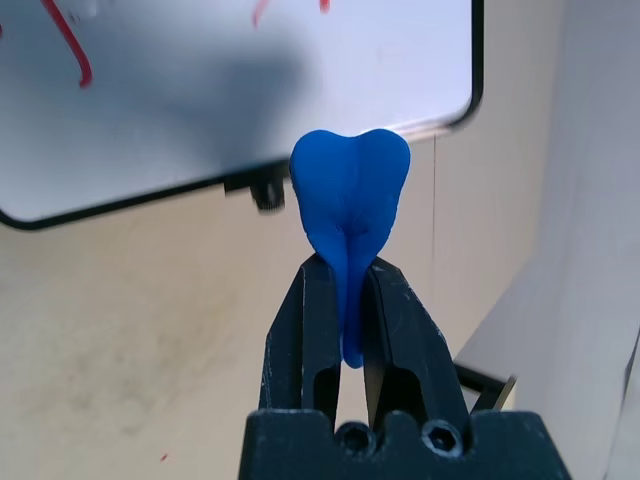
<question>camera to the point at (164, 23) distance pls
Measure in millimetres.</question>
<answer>Approximately 139 millimetres</answer>
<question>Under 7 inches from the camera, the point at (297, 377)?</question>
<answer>Yep</answer>
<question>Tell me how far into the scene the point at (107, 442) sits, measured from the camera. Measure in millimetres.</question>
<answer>Approximately 188 millimetres</answer>
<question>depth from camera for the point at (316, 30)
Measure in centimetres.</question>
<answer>Approximately 14.8 centimetres</answer>
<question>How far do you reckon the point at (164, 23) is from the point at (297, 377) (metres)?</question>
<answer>Approximately 0.131 metres</answer>
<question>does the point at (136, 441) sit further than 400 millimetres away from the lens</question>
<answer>Nope</answer>
